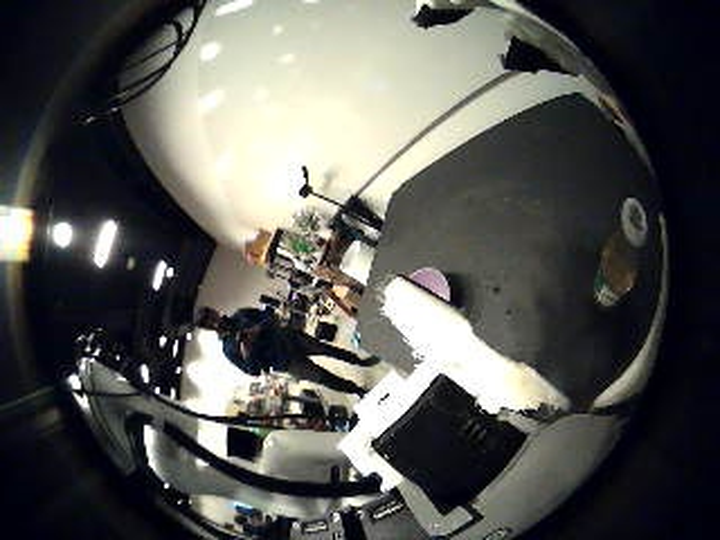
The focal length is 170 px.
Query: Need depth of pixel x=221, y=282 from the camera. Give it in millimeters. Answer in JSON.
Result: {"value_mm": 4246}
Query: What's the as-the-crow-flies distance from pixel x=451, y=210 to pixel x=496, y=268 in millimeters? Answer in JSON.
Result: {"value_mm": 283}
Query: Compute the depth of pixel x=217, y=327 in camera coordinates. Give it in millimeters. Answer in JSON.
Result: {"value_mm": 1123}
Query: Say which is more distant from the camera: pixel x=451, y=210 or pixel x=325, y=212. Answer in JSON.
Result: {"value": "pixel x=325, y=212"}
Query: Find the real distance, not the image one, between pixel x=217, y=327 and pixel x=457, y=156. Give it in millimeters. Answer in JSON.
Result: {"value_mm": 1900}
